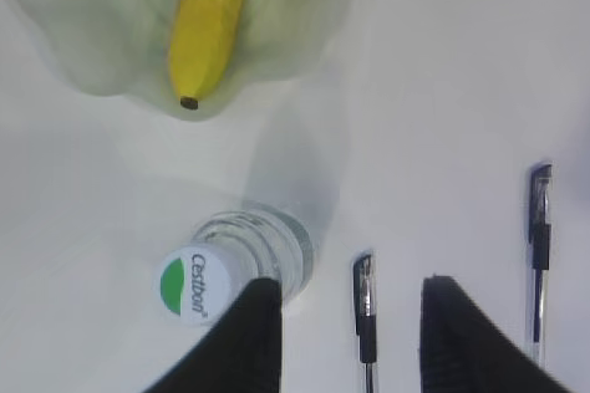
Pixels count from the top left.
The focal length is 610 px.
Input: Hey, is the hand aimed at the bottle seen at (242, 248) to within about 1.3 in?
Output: nope
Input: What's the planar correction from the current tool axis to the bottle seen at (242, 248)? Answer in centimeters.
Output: left: 4.5 cm and down: 5.6 cm
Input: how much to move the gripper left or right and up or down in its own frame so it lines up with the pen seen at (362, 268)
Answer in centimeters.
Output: right: 1.0 cm and down: 13.6 cm
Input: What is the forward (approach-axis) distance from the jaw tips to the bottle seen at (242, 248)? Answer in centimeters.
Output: approximately 12.9 cm
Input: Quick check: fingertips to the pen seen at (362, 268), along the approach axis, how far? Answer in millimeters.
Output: approximately 246 mm
